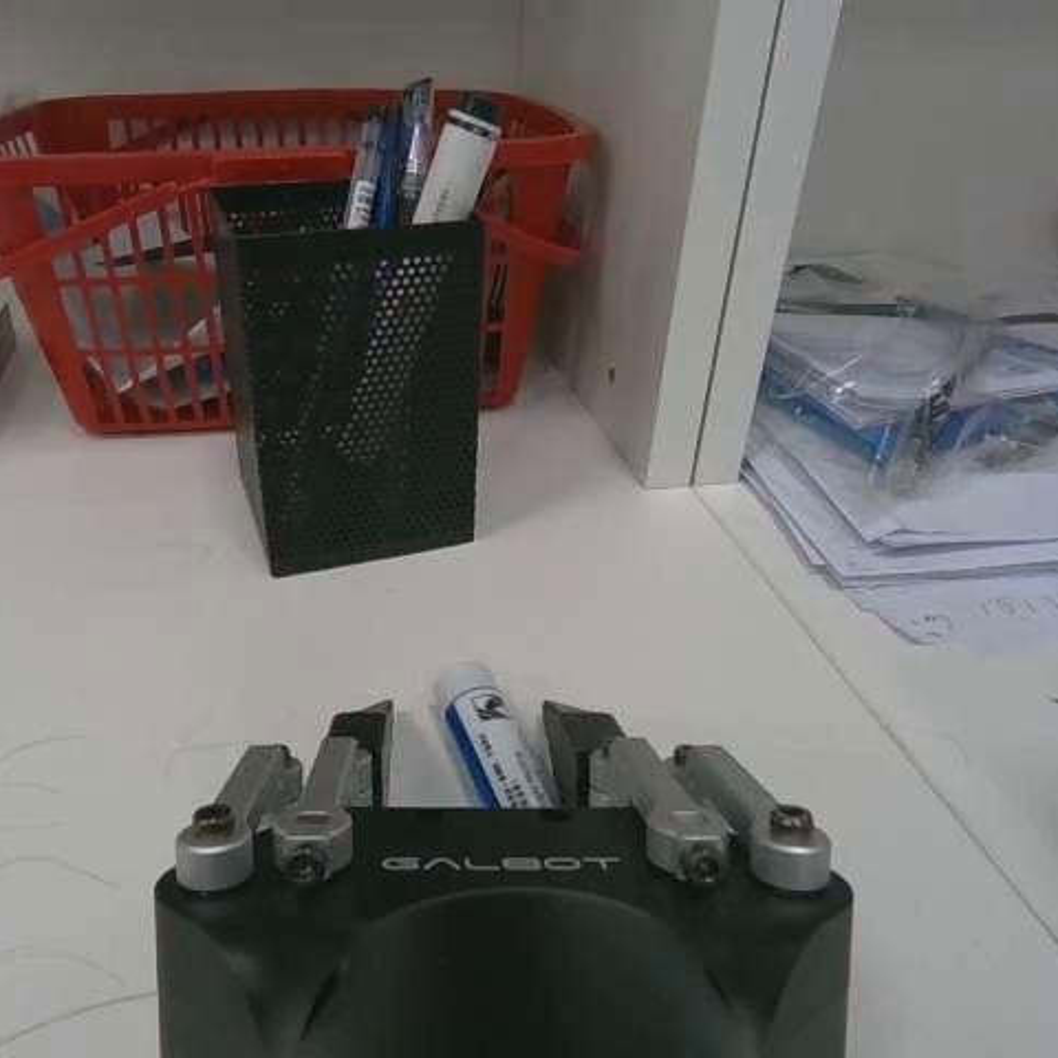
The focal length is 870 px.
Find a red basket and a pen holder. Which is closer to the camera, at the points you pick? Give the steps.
Red basket: at (89, 188), depth ≈ 29.8 cm
Pen holder: at (353, 329), depth ≈ 24.7 cm
Comparison: 24.7 < 29.8
Answer: pen holder
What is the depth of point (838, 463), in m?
0.313
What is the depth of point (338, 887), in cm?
11.6
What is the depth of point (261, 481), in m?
0.265
